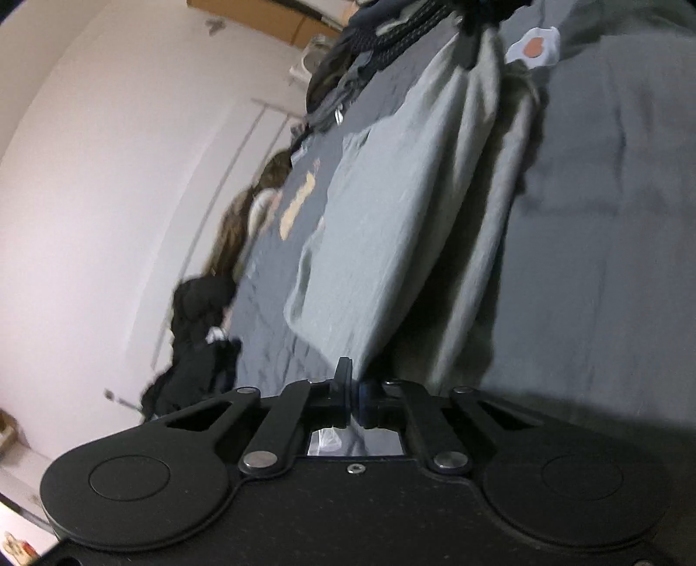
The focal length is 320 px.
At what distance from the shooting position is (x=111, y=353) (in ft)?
4.629

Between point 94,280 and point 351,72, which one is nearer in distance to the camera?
point 351,72

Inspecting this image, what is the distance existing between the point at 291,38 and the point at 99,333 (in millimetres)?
1974

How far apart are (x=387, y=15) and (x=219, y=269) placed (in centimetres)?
121.0

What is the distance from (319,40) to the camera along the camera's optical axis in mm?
1436

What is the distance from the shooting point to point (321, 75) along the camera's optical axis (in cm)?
69.3

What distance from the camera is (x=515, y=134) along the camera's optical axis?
0.147 metres

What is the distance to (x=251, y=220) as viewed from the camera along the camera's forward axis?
139.0 centimetres

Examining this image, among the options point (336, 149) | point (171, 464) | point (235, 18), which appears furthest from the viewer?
point (235, 18)

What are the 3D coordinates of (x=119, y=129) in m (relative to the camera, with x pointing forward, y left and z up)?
(1.339, 1.347, 0.903)

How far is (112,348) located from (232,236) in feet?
3.183

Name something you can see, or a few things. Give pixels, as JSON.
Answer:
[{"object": "bed", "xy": [609, 261]}, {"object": "grey garment", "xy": [392, 227]}]

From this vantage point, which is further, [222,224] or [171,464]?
[222,224]

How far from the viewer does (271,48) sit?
163.6 cm

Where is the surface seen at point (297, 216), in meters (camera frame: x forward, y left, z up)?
(0.643, 0.117, 0.145)

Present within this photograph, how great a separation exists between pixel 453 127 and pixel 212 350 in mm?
740

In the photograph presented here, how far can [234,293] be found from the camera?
130.4 centimetres

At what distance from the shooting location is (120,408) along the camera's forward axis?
1.431 meters
